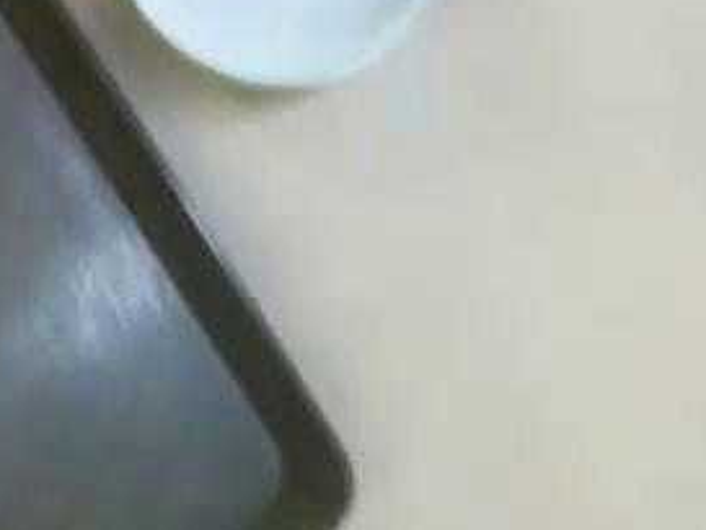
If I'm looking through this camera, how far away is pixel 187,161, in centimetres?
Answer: ~36.1 centimetres
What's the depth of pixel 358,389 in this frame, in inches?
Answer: ~15.4 inches
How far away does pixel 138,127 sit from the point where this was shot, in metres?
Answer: ~0.334 metres
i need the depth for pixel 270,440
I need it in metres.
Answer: ~0.361 metres
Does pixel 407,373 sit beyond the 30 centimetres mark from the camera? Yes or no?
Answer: Yes
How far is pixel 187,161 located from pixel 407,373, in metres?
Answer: ~0.130 metres
